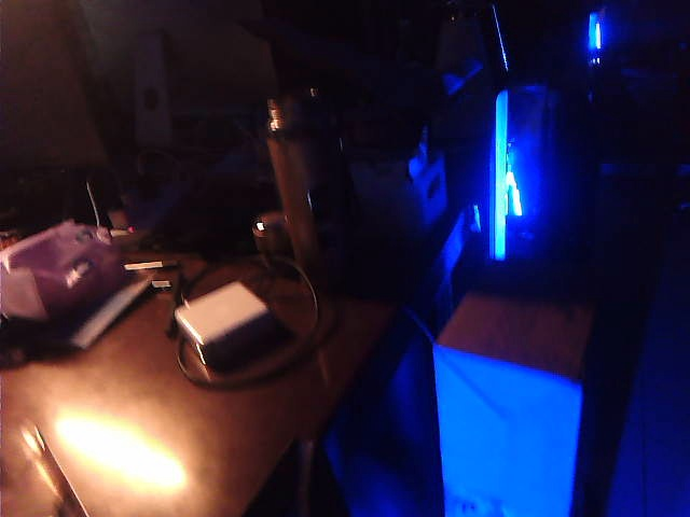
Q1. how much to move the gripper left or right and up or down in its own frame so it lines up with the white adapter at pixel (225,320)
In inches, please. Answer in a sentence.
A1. The in-plane displacement from the gripper axis to the white adapter at pixel (225,320) amounts to 5 inches to the left and 9 inches down.

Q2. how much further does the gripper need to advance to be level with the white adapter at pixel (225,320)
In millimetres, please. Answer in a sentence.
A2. Counting only the direction the gripper points, the white adapter at pixel (225,320) is ahead of the jaw tips by 330 millimetres.

